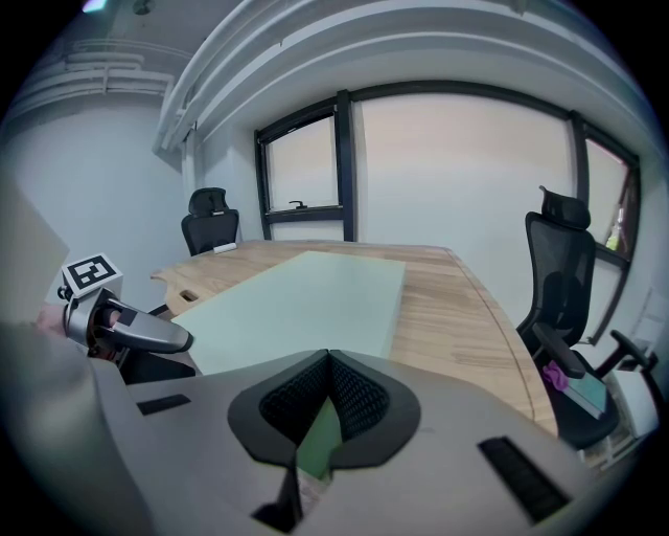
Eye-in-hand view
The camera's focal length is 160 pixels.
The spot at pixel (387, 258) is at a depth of 0.533 meters.
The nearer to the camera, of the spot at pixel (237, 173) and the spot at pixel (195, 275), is the spot at pixel (195, 275).
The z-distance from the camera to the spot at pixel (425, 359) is 0.161 meters.
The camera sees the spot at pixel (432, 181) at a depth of 0.819 meters.
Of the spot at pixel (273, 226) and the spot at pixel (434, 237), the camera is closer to the spot at pixel (434, 237).
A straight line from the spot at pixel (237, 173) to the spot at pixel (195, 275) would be 1.192 meters long.
